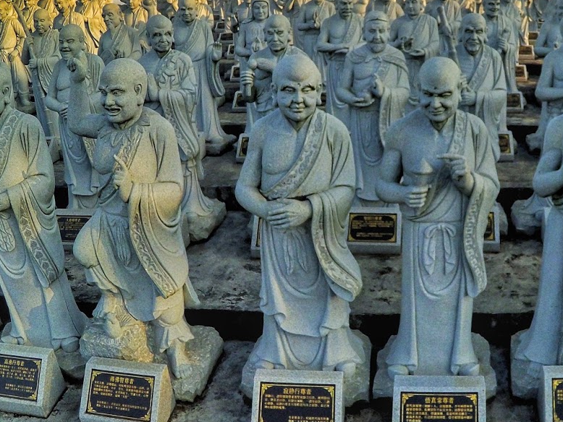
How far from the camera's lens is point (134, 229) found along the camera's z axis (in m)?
5.86

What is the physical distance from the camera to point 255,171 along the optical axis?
537cm

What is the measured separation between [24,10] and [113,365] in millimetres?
20130

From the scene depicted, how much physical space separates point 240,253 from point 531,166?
5.61m

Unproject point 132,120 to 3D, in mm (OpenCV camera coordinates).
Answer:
(-1294, -829, 5635)

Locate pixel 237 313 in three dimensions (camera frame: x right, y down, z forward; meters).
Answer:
(-0.47, 1.18, 7.41)

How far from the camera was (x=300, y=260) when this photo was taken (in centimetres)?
569

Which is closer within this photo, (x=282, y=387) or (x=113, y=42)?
(x=282, y=387)

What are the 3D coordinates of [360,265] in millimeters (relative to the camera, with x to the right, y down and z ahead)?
(1105, 733, 8249)

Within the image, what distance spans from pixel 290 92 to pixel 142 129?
1477 mm

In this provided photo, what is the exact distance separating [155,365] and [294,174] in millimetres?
2365

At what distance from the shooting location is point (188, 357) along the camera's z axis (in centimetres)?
659

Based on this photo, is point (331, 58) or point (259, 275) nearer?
point (259, 275)

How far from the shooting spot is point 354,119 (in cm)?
936

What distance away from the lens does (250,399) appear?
20.7 ft

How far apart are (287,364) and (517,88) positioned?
36.2ft

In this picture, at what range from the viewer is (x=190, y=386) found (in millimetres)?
6408

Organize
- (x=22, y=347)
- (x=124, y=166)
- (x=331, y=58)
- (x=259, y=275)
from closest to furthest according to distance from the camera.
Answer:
(x=124, y=166), (x=22, y=347), (x=259, y=275), (x=331, y=58)

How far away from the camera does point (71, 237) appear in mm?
9636

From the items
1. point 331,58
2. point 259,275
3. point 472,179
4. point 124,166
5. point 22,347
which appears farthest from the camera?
point 331,58

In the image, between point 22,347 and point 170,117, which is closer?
point 22,347

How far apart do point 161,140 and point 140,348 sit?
2166mm

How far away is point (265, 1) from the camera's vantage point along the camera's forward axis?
1171cm
